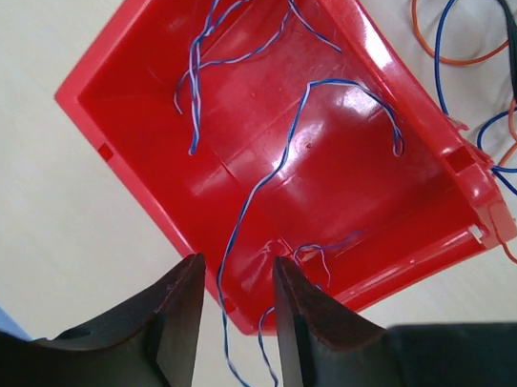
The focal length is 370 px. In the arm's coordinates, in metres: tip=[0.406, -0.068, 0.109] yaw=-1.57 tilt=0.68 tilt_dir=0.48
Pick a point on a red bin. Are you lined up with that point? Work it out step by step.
Red bin: at (423, 210)
Going straight down, the gripper lands at: (292, 208)
Gap right in the picture ≈ 0.073 m
Gap up in the picture ≈ 0.007 m
Picture right, in the arm's axes = (cos(yaw), sin(yaw)) = (cos(-1.57), sin(-1.57)) = (0.001, -1.000)
Picture up, in the arm's axes = (-sin(yaw), cos(yaw)) = (1.000, 0.001)
Move = gap right × picture right + gap up × picture up = 0.073 × (0.001, -1.000) + 0.007 × (1.000, 0.001) = (0.007, -0.073) m
Target = tip + move = (0.406, -0.068) + (0.007, -0.073) = (0.413, -0.141) m
Length of the move = √(0.007² + (-0.073)²) = 0.073 m
Lined up (within 0.02 m)? 0.073 ≥ 0.02, so no
